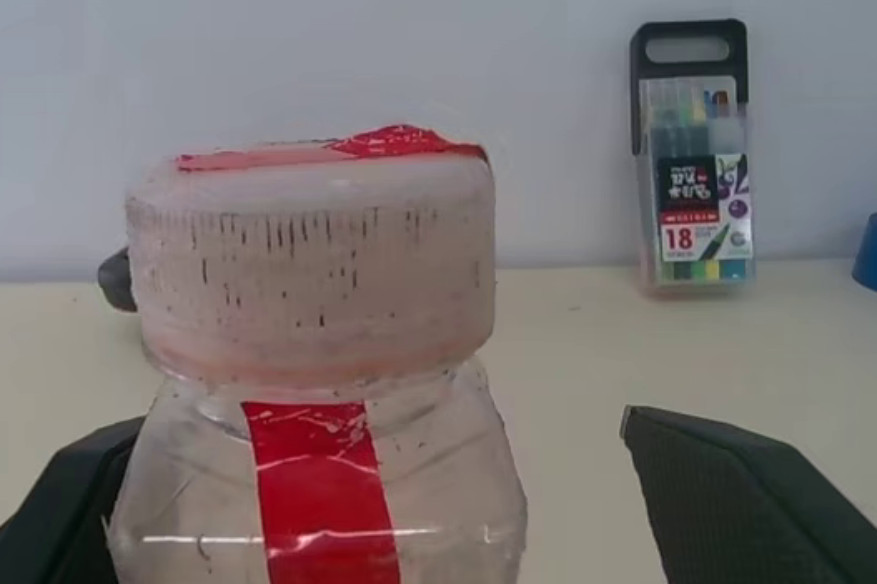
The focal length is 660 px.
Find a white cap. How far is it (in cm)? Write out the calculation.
Pixel: (330, 263)
Endpoints: (133, 289), (492, 238)
Size in the image = √((492 − 133)² + (289 − 238)²) = 363 px
True size ≈ 3.5 cm
Depth = focal length × true size ÷ size in the image = 660 × 3.5 ÷ 363 = 6.4 cm
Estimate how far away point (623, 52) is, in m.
0.483
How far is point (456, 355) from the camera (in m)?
0.067
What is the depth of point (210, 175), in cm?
6.1
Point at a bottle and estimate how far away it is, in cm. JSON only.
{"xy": [318, 518], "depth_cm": 6.5}
